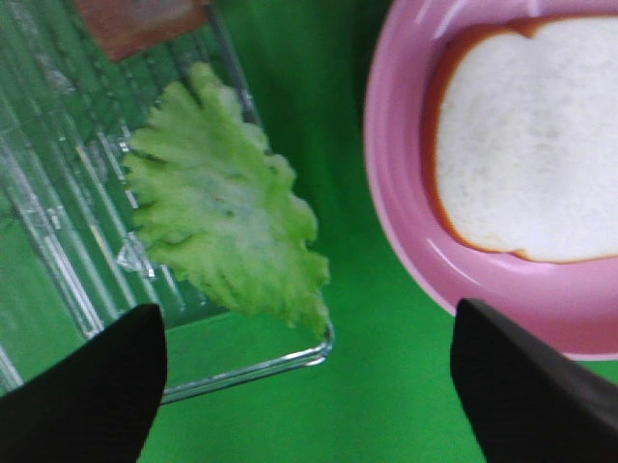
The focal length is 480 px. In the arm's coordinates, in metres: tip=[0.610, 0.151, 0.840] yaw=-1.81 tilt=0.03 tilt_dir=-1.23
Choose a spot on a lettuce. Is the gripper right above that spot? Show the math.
Lettuce: at (219, 216)
Where the gripper would land: (301, 263)
Gap right in the image ≈ -0.034 m
Gap up in the image ≈ -0.003 m
Image right, in the arm's axes = (cos(yaw), sin(yaw)) = (cos(-1.81), sin(-1.81)) = (-0.237, -0.972)
Image up, in the arm's axes = (-sin(yaw), cos(yaw)) = (0.972, -0.237)
Move = gap right × image right + gap up × image up = -0.034 × (-0.237, -0.972) + (-0.003) × (0.972, -0.237) = (0.005, 0.034) m
New position = tip + move = (0.610, 0.151) + (0.005, 0.034) = (0.615, 0.185) m
Length of the move = √(0.005² + 0.034²) = 0.034 m
Lined up (within 0.02 m)? 0.034 ≥ 0.02, so no
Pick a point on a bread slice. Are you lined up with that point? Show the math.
Bread slice: at (519, 137)
Where the gripper would land: (301, 263)
Gap right in the image ≈ 0.086 m
Gap up in the image ≈ 0.035 m
Image right, in the arm's axes = (cos(yaw), sin(yaw)) = (cos(-1.81), sin(-1.81)) = (-0.237, -0.972)
Image up, in the arm's axes = (-sin(yaw), cos(yaw)) = (0.972, -0.237)
Move = gap right × image right + gap up × image up = 0.086 × (-0.237, -0.972) + 0.035 × (0.972, -0.237) = (0.014, -0.092) m
New position = tip + move = (0.610, 0.151) + (0.014, -0.092) = (0.624, 0.059) m
Length of the move = √(0.014² + (-0.092)²) = 0.093 m
Lined up (within 0.02 m)? 0.093 ≥ 0.02, so no
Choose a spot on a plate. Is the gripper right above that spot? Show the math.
Plate: at (565, 303)
Where the gripper would land: (301, 263)
Gap right in the image ≈ 0.125 m
Gap up in the image ≈ -0.044 m
Image right, in the arm's axes = (cos(yaw), sin(yaw)) = (cos(-1.81), sin(-1.81)) = (-0.237, -0.972)
Image up, in the arm's axes = (-sin(yaw), cos(yaw)) = (0.972, -0.237)
Move = gap right × image right + gap up × image up = 0.125 × (-0.237, -0.972) + (-0.044) × (0.972, -0.237) = (-0.072, -0.111) m
New position = tip + move = (0.610, 0.151) + (-0.072, -0.111) = (0.538, 0.040) m
Length of the move = √((-0.072)² + (-0.111)²) = 0.132 m
Lined up (within 0.02 m)? 0.132 ≥ 0.02, so no
